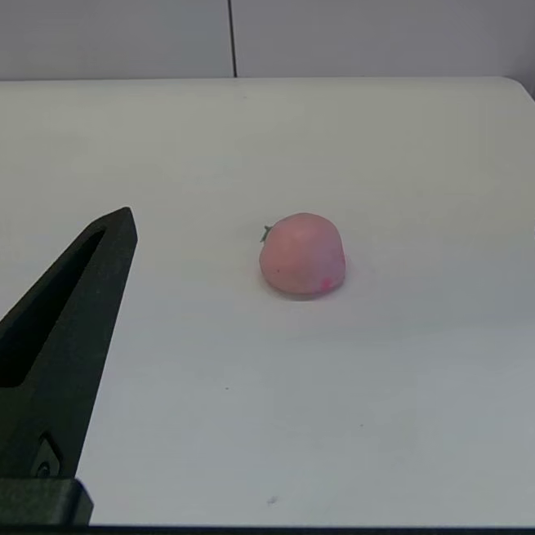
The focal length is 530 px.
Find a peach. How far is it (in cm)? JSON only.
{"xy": [302, 254], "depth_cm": 33.9}
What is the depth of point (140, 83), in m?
0.67
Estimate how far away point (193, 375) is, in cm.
31.4
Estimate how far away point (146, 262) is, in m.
0.40
